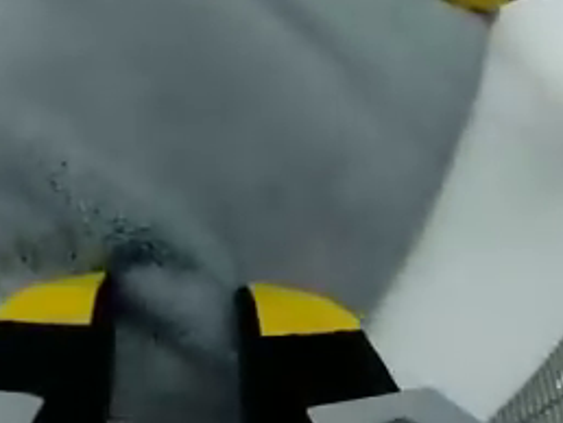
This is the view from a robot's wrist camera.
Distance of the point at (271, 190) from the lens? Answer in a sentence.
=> The point at (271, 190) has a depth from the camera of 15.0 centimeters.
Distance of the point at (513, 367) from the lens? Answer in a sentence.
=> The point at (513, 367) has a depth from the camera of 17.4 centimeters.
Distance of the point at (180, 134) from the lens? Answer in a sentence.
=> The point at (180, 134) has a depth from the camera of 14.2 centimeters.
